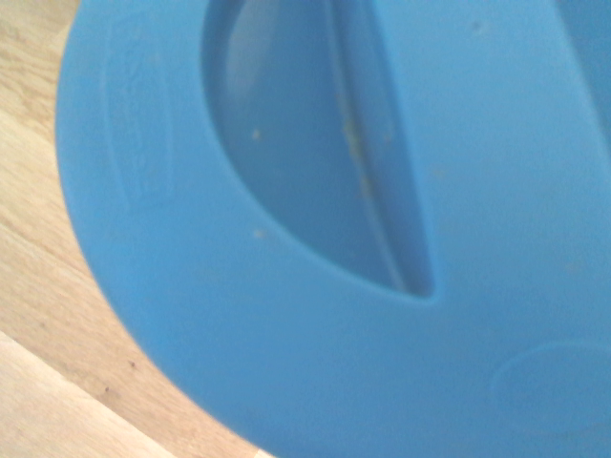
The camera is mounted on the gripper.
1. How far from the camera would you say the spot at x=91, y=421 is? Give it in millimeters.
308 millimeters
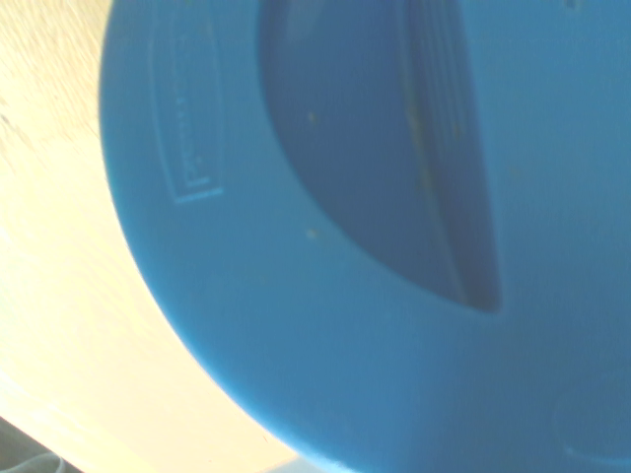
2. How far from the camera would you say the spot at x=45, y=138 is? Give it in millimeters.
289 millimeters
